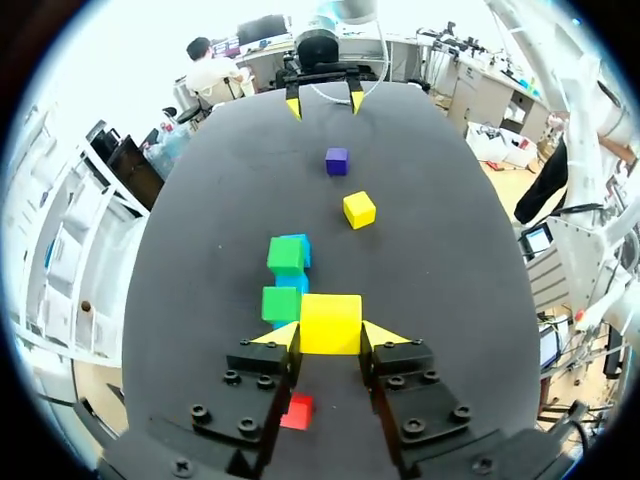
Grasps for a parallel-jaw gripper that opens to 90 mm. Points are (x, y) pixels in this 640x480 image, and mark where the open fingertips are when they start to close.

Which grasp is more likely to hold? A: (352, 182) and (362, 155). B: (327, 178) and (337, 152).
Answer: B

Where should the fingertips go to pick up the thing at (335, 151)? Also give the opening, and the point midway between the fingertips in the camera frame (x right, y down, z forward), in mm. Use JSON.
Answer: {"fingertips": [[321, 165], [354, 165]], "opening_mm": 52, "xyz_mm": [12, -126, 316]}

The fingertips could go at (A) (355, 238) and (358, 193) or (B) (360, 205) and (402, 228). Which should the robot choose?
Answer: A

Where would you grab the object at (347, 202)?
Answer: [[333, 227], [383, 205]]

